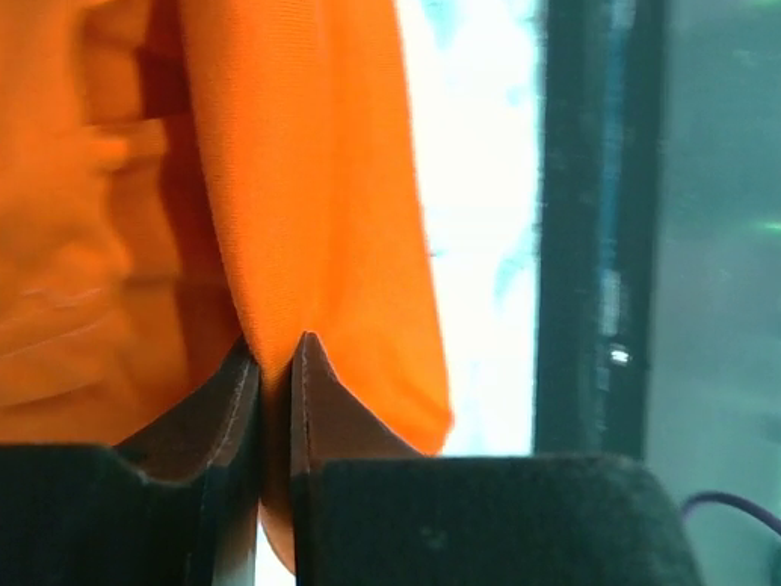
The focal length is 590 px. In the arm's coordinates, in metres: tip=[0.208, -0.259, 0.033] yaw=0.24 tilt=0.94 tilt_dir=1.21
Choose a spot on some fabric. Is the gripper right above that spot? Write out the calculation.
Fabric: pixel (304, 174)
Where the gripper would land: (239, 330)
Offset right in the image ≈ -0.003 m
Offset up in the image ≈ 0.042 m
Image right, in the arm's axes = (cos(yaw), sin(yaw)) = (cos(0.24), sin(0.24)) = (0.971, 0.238)
Image up, in the arm's axes = (-sin(yaw), cos(yaw)) = (-0.238, 0.971)
Move = offset right × image right + offset up × image up = -0.003 × (0.971, 0.238) + 0.042 × (-0.238, 0.971) = (-0.013, 0.040) m
New position = tip + move = (0.208, -0.259) + (-0.013, 0.040) = (0.195, -0.219) m
Distance to move = √((-0.013)² + 0.040²) = 0.042 m
Lined up (within 0.02 m)? 0.042 ≥ 0.02, so no
